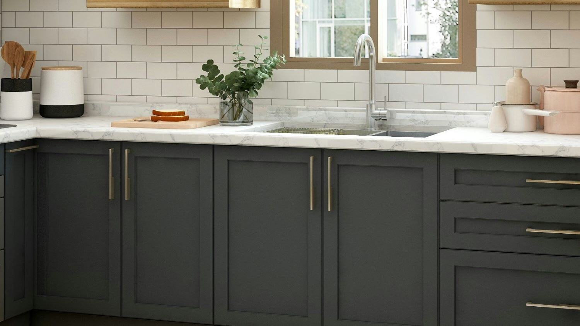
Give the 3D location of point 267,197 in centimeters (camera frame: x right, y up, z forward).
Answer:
(-10, -15, 309)

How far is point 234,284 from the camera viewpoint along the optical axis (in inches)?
125

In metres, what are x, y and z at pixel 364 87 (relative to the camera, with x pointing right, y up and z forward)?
(0.39, 0.39, 3.68)

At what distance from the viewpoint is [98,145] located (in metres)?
3.28

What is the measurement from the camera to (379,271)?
2980mm

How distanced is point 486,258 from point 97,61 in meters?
2.46

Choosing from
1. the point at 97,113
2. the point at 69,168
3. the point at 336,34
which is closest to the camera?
the point at 69,168

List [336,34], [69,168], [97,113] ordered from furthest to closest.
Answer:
[336,34] > [97,113] > [69,168]

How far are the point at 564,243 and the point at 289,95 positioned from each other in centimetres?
165

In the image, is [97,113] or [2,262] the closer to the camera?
[2,262]

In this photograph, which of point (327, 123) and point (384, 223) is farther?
point (327, 123)

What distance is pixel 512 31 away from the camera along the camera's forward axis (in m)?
3.42

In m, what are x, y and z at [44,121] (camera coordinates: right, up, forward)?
(-1.29, 0.22, 3.71)

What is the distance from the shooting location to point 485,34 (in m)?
3.46

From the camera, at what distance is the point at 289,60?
149 inches

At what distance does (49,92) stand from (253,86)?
46.0 inches

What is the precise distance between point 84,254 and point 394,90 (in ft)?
5.70

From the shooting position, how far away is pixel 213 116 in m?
3.89

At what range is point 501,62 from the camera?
3.45 meters

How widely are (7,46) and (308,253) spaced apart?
197cm

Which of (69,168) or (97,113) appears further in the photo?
(97,113)

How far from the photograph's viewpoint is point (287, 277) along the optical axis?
3.11 m

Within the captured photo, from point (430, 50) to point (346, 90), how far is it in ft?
18.0
